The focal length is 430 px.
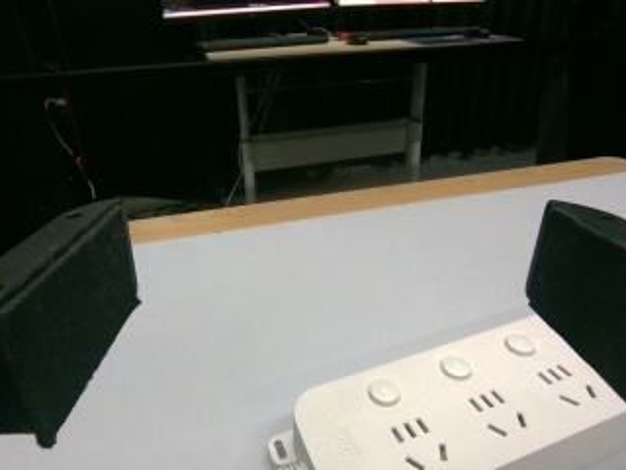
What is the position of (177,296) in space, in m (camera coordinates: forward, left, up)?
(0.335, 0.108, -0.049)

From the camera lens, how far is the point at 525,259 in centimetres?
37.1

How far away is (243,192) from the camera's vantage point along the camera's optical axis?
2.10 m

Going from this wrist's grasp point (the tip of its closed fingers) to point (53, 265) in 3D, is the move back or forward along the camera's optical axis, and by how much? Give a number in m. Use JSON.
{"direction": "back", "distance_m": 0.048}

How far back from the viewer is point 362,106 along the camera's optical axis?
234.4 centimetres

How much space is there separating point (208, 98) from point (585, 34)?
145.6 cm

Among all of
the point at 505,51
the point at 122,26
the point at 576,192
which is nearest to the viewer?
the point at 576,192

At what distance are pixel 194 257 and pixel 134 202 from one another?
6.157 feet

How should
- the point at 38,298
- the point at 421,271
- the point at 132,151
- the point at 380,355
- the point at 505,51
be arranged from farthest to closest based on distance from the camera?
the point at 132,151 → the point at 505,51 → the point at 421,271 → the point at 380,355 → the point at 38,298

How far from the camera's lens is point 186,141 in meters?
2.03

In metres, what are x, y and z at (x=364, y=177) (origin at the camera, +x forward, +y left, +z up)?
(2.311, -0.279, 0.312)

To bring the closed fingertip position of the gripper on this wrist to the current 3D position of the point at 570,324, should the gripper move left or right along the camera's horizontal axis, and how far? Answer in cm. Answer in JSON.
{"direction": "right", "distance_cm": 4.7}

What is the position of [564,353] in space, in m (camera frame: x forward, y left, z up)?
(0.231, -0.135, -0.064)

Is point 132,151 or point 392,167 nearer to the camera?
point 132,151

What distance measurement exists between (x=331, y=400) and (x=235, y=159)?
1959mm

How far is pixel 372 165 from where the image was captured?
2.49m

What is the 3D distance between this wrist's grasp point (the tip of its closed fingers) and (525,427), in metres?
0.14

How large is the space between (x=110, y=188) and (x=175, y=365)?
2051mm

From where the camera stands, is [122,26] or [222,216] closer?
[222,216]

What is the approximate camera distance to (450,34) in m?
1.57

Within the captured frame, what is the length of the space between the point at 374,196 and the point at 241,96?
1.21 m

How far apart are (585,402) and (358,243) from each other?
0.756 ft

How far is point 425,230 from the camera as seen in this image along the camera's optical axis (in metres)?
0.42

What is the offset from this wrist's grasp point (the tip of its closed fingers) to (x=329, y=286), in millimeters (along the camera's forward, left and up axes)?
(231, -7, -40)

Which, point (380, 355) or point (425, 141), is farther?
point (425, 141)

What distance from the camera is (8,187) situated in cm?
124.0

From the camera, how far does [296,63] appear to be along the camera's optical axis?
115.3 centimetres
